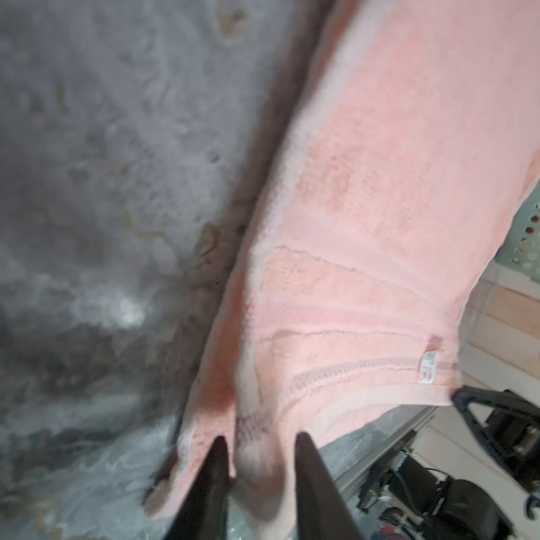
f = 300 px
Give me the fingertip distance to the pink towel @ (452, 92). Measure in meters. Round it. 0.13 m.
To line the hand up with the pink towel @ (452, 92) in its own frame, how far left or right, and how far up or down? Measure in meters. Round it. 0.07 m to the right / 0.09 m up.
